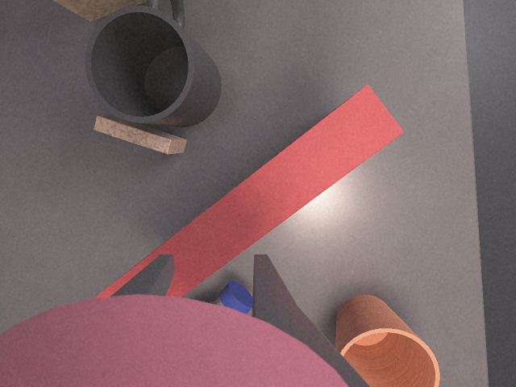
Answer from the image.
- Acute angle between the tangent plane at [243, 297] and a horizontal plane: 90°
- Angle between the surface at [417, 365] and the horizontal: 82°
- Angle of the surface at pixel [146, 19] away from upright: 0°
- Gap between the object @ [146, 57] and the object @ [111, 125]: 8 millimeters
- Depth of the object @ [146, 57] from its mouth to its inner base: 91 millimeters
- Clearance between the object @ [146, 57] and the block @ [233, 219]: 66 millimeters
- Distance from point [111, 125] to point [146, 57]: 69 millimeters
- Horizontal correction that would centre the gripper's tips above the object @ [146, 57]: 122 millimeters
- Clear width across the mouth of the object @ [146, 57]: 67 millimeters
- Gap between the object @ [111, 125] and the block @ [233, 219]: 55 millimeters
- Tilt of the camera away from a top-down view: 10°
